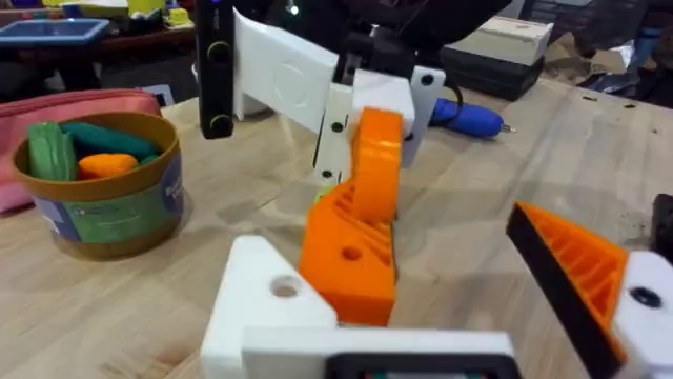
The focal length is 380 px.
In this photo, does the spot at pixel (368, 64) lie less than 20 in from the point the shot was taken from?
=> Yes.
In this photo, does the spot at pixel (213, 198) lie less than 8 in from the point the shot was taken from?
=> No.
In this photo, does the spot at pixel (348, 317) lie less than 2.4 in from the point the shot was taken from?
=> No.
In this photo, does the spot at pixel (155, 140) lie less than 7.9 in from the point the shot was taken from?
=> No.
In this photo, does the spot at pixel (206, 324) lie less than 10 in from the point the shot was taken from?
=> No.
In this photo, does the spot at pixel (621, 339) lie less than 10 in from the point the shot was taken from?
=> Yes.
